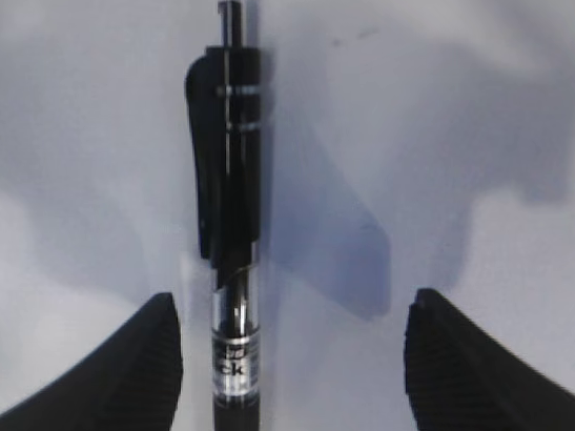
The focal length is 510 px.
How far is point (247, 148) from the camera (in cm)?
11.1
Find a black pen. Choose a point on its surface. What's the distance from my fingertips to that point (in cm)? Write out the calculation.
Where the fingertips would meet: at (289, 305), depth: about 12.1 cm
Black pen: at (223, 80), depth: about 10.6 cm
Ahead = object depth - fingertip depth = 10.6 - 12.1 = -1.5 cm
Right of the fingertips: about -1.3 cm
Down from the fingertips: about -5.0 cm
Distance = sqrt(ahead^2 + right^2 + down^2) = sqrt((-1.5)^2 + (-1.3)^2 + (-5.0)^2) = 5.4 cm
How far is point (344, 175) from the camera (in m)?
0.120
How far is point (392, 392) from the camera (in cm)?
13.7
